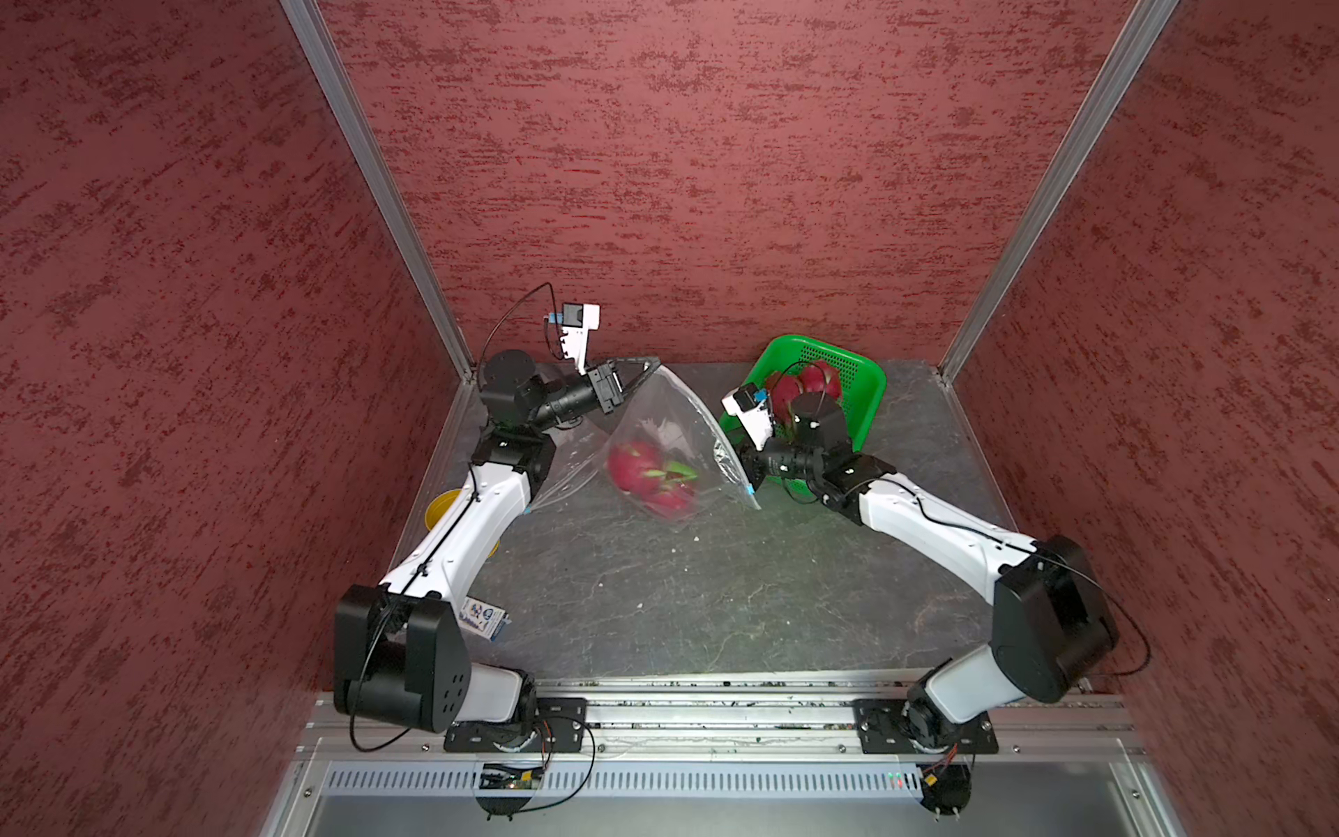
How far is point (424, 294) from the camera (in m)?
1.078
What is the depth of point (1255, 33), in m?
0.601
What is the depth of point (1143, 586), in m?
0.746
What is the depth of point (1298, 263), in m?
0.558
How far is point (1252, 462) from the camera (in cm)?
60.1
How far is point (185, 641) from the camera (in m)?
0.567
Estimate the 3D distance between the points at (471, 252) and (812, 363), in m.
0.763
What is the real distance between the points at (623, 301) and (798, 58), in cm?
55.1
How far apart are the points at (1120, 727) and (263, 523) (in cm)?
127.3
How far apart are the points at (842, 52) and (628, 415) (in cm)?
63.1
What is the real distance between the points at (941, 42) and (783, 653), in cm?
97.0
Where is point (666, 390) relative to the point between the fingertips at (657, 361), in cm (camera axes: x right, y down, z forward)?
1.2, 3.8, 2.3
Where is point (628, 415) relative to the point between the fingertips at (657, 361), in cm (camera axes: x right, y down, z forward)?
-4.9, 7.4, 7.3
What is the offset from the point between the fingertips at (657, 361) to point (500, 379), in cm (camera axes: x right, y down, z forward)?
-17.0, 3.3, -12.7
